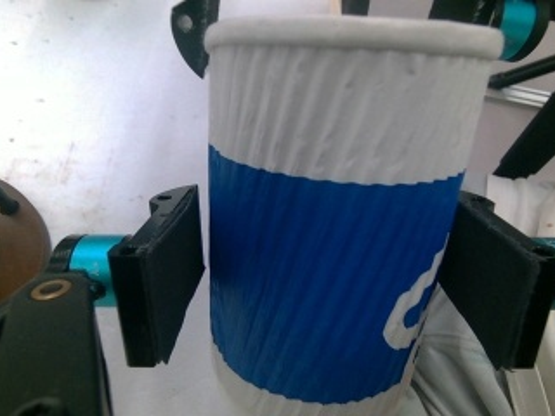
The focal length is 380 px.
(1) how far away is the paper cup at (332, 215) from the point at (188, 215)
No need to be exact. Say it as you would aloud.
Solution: Forty-one millimetres.
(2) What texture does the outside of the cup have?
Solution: It has fine ridges running up and down its side.
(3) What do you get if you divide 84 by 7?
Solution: 84 divided by 7 is 12.
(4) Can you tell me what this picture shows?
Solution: A blue and white cup with a ridged surface sits between the black pads of a gripper, with a pale surface behind it.
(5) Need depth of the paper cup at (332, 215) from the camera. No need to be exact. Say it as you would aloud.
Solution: Sixty-three millimetres.
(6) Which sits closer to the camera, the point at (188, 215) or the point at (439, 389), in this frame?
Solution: The point at (188, 215).
